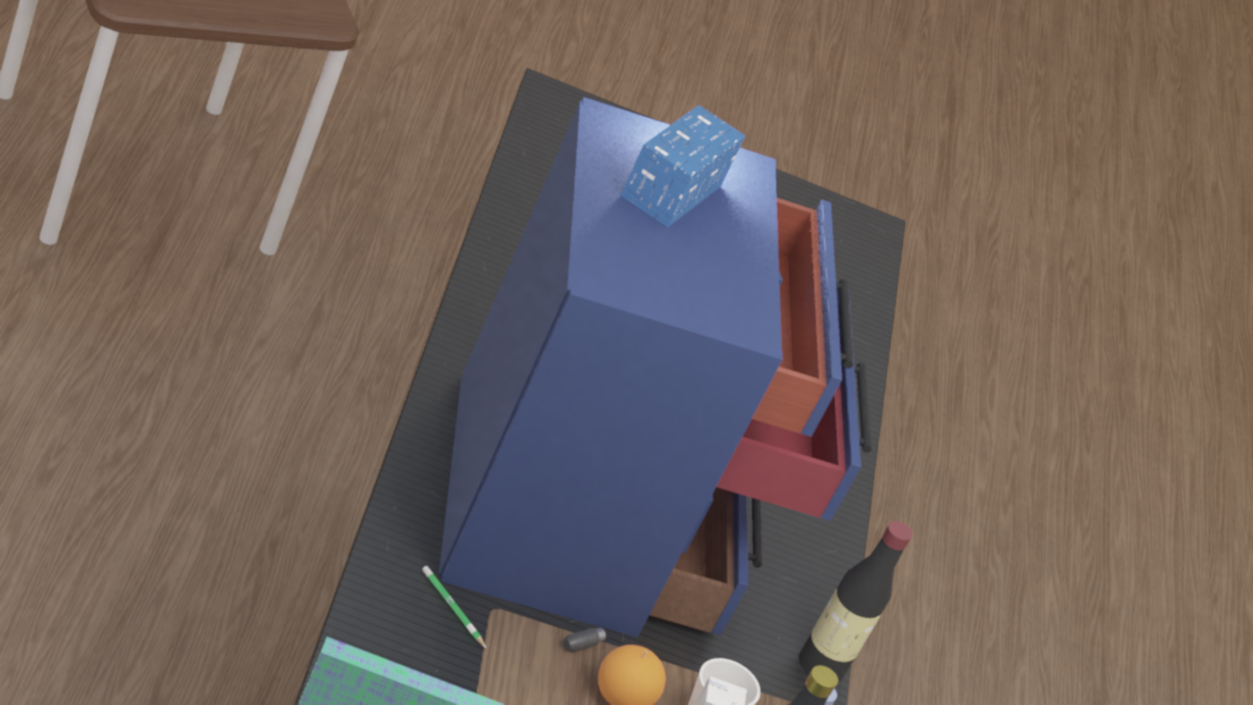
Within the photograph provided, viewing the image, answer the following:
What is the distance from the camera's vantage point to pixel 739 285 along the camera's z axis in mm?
2975

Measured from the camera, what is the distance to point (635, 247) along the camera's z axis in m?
2.96

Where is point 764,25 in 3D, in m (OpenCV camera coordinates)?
(0.294, -0.696, 5.777)

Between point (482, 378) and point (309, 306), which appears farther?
point (309, 306)

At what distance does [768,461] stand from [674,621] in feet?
0.88

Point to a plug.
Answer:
(583, 639)

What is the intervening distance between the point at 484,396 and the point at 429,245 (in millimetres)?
1611

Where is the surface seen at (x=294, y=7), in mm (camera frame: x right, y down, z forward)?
(-528, -549, 4320)

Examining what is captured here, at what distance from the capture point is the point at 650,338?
9.465ft

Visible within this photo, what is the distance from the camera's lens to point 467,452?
10.427 feet

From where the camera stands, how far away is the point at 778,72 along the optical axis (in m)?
5.65

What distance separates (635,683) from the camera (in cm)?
301.1

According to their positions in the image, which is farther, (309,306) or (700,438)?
(309,306)

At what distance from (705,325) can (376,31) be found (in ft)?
8.07

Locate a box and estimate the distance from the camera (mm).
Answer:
(682, 165), 2973 mm

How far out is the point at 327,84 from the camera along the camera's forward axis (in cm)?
436.5

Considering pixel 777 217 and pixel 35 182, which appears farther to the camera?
pixel 35 182

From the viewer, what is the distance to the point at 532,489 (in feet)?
9.91

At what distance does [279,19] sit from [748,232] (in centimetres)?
145.0
